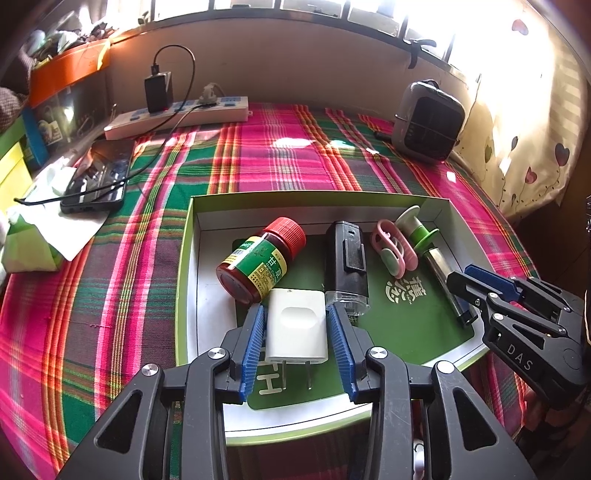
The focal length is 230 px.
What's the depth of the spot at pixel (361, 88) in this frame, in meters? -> 0.396
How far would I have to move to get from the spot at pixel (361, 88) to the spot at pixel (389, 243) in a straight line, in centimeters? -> 43.3
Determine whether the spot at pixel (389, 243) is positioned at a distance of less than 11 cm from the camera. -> No
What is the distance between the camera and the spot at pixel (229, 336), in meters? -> 0.089
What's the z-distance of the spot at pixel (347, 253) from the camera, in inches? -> 5.6
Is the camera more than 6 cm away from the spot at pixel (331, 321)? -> Yes
